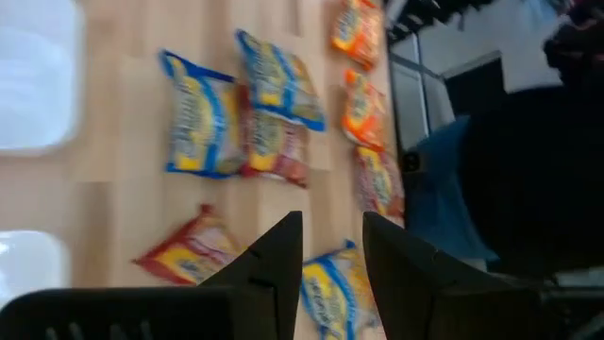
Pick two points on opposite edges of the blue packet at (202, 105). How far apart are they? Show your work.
Actual size ≈ 13.0 cm
Edge pixels: (200, 67), (206, 176)
Apparent size = sqrt((206 - 200)^2 + (176 - 67)^2) = 109 px
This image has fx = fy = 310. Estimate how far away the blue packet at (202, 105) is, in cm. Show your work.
Depth = focal length * actual size / apparent size = 310 * 13.0 / 109 = 37.0 cm
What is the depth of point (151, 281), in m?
0.335
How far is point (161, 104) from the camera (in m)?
0.369
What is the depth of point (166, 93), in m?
0.375
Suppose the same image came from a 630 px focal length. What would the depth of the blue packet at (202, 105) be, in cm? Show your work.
Depth = focal length * actual size / apparent size = 630 * 13.0 / 109 = 75.1 cm
